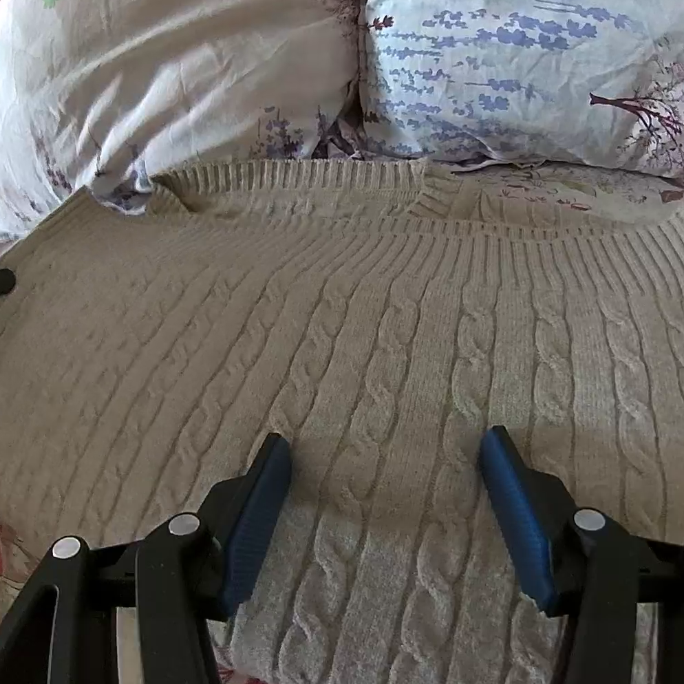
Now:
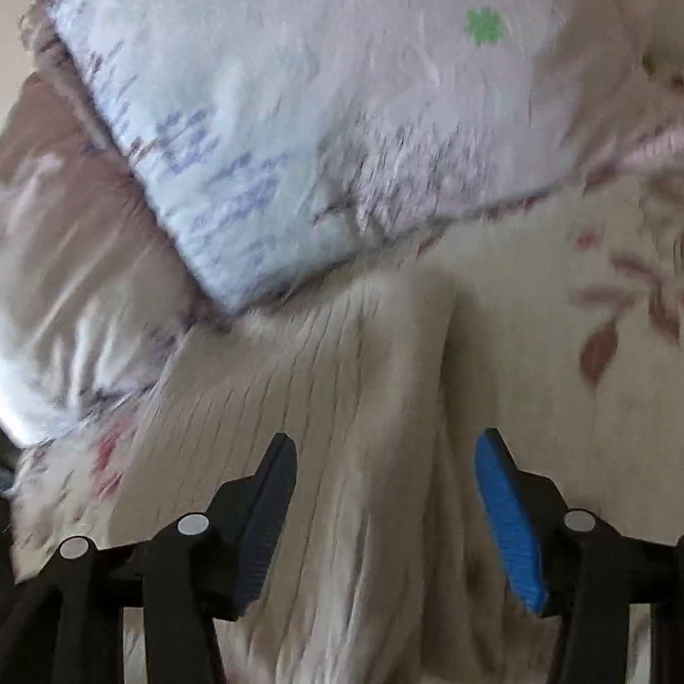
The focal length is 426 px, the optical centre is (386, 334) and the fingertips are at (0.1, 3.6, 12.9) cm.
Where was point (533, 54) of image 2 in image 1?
out of view
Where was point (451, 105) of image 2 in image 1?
out of view
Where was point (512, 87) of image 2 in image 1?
out of view
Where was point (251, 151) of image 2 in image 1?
out of view
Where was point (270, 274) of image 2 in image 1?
[496, 128]
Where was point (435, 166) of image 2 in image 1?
out of view
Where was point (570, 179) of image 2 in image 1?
out of view
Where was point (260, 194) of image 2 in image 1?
[563, 34]
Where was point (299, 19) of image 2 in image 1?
out of view
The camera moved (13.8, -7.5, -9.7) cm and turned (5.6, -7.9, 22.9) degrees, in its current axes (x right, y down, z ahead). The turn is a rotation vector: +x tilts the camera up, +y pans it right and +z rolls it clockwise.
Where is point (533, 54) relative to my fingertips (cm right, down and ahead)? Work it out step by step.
Same point in image 1: out of view, so can't triangulate
Depth by eye ≈ 19.1 cm
Right of the camera ≈ 8.3 cm
Down from the camera ≈ -15.8 cm
Offset = (right, down, depth) − fingertips = (8.3, -15.8, 19.1) − (0.1, 3.6, 12.9) = (8.2, -19.4, 6.2) cm
Would closing now pinch that exact spot? no
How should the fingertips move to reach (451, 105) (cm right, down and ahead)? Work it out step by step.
Same point in image 1: out of view, so can't triangulate
Depth by eye ≈ 21.8 cm
Right of the camera ≈ 3.8 cm
Down from the camera ≈ -13.2 cm
Offset = (right, down, depth) − fingertips = (3.8, -13.2, 21.8) − (0.1, 3.6, 12.9) = (3.7, -16.8, 8.9) cm
Would closing now pinch that exact spot? no
